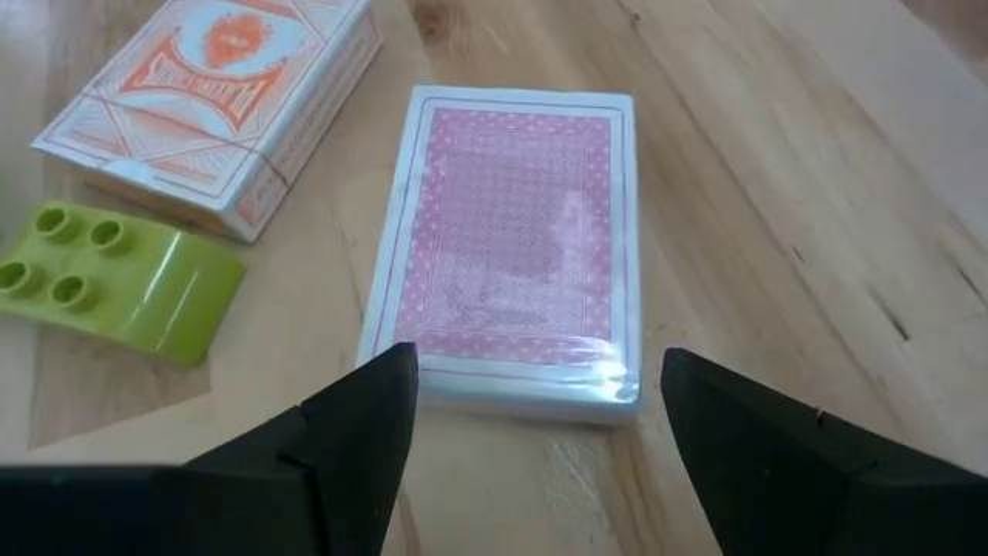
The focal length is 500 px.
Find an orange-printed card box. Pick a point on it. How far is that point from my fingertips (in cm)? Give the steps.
Where the fingertips would meet: pixel (543, 365), depth ≈ 10.9 cm
Orange-printed card box: pixel (216, 94), depth ≈ 15.2 cm
Ahead = object depth - fingertip depth = 15.2 - 10.9 = 4.3 cm
Right of the fingertips ≈ -9.5 cm
Down from the fingertips ≈ -7.5 cm
Straight-line distance = sqrt(ahead^2 + right^2 + down^2) = sqrt(4.3^2 + (-9.5)^2 + (-7.5)^2) = 12.8 cm
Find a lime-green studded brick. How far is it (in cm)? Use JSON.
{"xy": [113, 278], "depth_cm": 12.6}
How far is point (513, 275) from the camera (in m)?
0.125
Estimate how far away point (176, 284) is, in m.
0.130
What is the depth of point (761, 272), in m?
0.144
